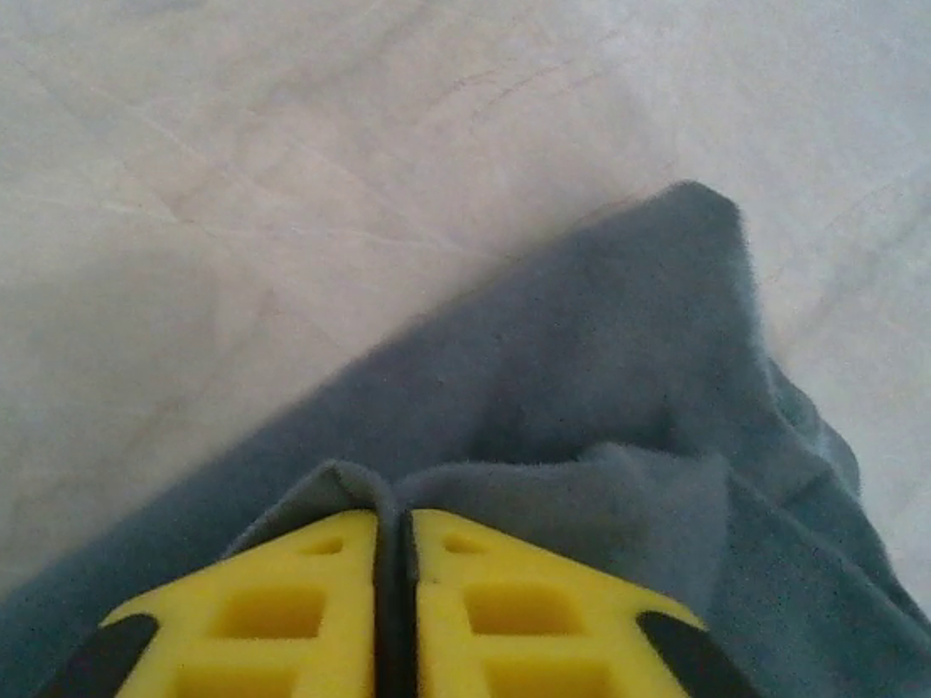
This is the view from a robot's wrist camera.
> How far must I push the gripper forward so the fingertips line up with the t-shirt seen at [613, 363]? I need it in centimetres.
Approximately 4.4cm
> side-to-side offset of the t-shirt seen at [613, 363] from fingertips
I need it in centimetres.
Right: 4.3cm
